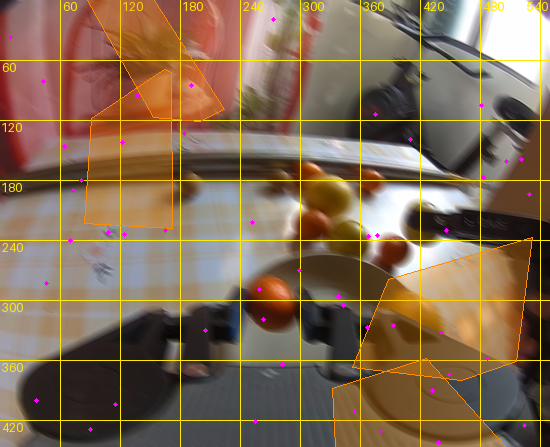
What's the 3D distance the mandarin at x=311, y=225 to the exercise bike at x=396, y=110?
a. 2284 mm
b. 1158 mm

b. 1158 mm

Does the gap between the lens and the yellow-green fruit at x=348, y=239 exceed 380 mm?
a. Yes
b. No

b. No

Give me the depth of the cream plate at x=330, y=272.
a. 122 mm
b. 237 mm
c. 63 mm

b. 237 mm

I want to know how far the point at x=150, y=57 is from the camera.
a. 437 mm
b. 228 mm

a. 437 mm

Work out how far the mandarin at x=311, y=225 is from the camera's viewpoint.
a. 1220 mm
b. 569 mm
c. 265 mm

c. 265 mm

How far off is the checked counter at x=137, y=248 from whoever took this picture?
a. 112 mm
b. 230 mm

b. 230 mm

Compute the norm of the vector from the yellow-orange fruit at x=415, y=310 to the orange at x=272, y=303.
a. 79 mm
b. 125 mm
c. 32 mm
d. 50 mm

b. 125 mm

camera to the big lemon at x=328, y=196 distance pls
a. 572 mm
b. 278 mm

b. 278 mm

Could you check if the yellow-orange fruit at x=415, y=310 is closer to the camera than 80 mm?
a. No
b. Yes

a. No

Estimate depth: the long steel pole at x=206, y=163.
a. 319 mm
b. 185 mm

a. 319 mm

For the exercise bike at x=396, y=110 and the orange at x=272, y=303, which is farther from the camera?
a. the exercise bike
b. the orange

a. the exercise bike

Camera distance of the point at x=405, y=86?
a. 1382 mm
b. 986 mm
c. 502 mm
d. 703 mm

b. 986 mm

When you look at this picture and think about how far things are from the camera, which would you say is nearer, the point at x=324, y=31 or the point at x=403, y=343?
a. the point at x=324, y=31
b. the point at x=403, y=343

b. the point at x=403, y=343

